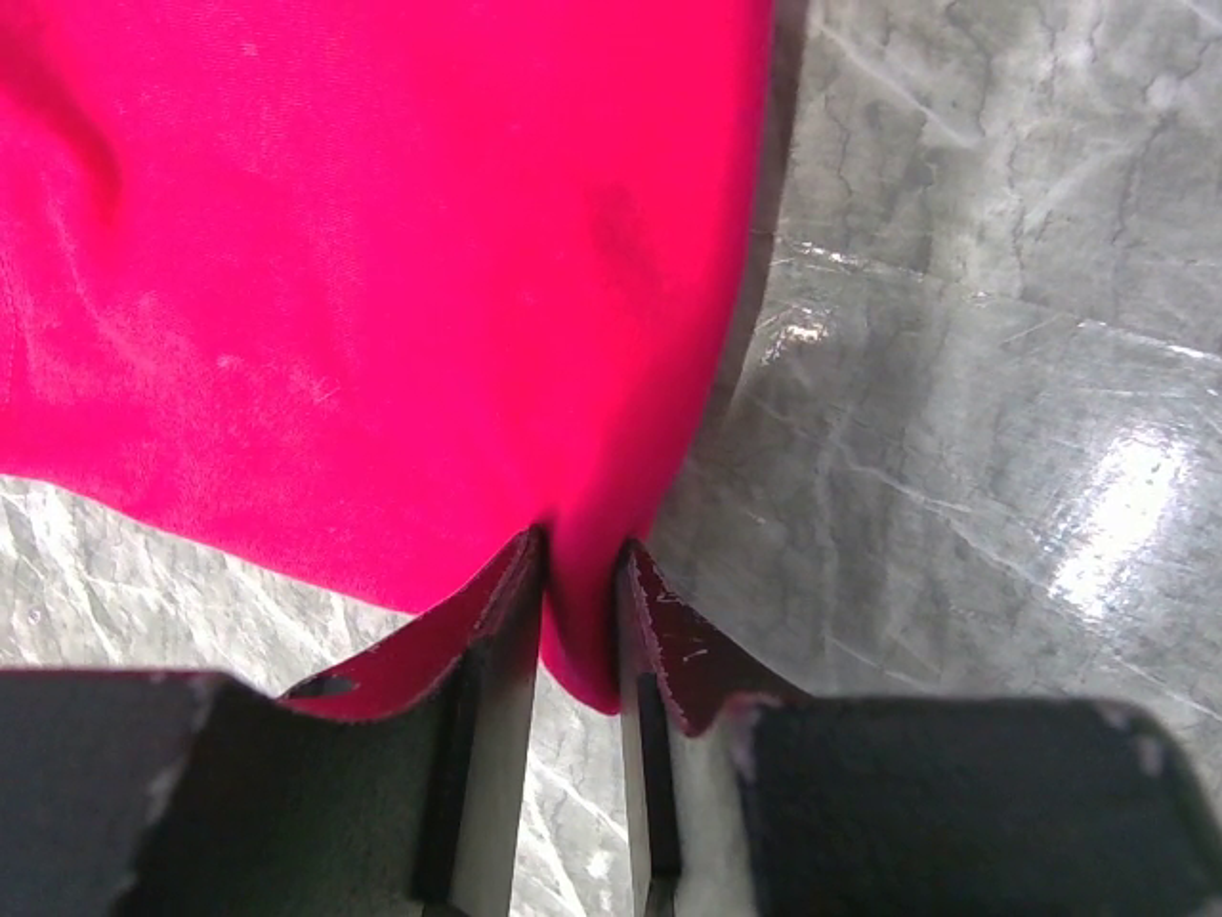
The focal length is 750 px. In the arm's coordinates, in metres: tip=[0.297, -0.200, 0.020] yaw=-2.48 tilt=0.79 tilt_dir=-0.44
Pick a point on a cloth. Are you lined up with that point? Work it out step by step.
Cloth: at (371, 277)
Going straight down, the gripper lands at: (578, 552)
Gap right in the picture ≈ -0.050 m
Gap up in the picture ≈ 0.054 m
Picture right, in the arm's axes = (cos(yaw), sin(yaw)) = (cos(-2.48), sin(-2.48)) = (-0.789, -0.614)
Picture up, in the arm's axes = (-sin(yaw), cos(yaw)) = (0.614, -0.789)
Move = gap right · picture right + gap up · picture up = -0.050 · (-0.789, -0.614) + 0.054 · (0.614, -0.789) = (0.073, -0.012) m
New position = tip + move = (0.297, -0.200) + (0.073, -0.012) = (0.370, -0.212) m
Length of the move = √(0.073² + (-0.012)²) = 0.074 m
Lined up (within 0.02 m)? 0.074 ≥ 0.02, so no
